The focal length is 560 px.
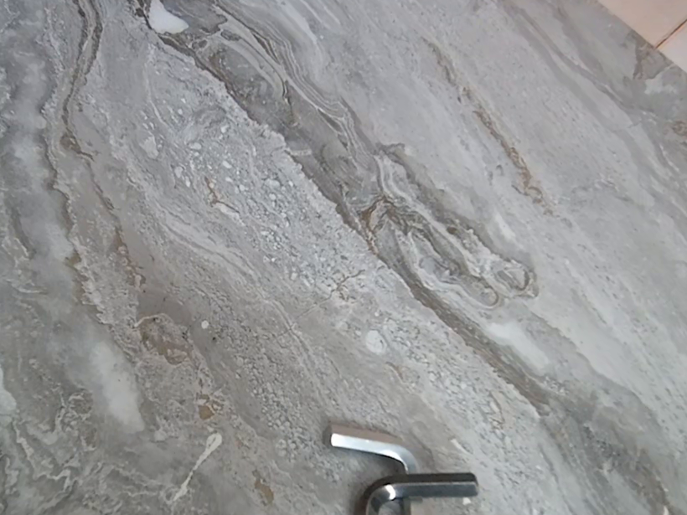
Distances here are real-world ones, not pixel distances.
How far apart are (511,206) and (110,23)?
0.751 feet

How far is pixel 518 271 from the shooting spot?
0.320 m

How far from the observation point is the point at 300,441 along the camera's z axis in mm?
213

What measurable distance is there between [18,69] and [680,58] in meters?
0.517

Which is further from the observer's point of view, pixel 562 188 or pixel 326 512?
pixel 562 188

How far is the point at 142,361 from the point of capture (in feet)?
0.646

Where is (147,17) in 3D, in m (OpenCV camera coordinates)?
(-0.098, -0.110, 0.281)

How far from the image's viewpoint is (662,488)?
0.293 m

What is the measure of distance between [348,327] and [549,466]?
108 millimetres

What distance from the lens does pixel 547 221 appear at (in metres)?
0.351

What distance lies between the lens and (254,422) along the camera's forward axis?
20.8 centimetres

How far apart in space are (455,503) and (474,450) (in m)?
0.026

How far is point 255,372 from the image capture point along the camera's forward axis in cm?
21.8

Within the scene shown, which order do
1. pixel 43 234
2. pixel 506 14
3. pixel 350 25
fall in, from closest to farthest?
pixel 43 234
pixel 350 25
pixel 506 14

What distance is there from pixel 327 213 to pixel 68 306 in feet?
0.419

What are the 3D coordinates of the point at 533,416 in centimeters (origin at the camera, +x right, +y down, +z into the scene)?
(8.5, 7.1, 27.6)

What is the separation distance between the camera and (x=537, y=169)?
1.217 ft

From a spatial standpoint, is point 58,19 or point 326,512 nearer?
point 326,512

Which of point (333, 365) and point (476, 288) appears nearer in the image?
point (333, 365)

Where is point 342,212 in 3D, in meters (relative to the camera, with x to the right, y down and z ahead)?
(-0.003, -0.019, 0.281)

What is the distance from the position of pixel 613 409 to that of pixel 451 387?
0.095 metres

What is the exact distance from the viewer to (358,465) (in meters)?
0.221

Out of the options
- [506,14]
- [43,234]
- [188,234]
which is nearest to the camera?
[43,234]
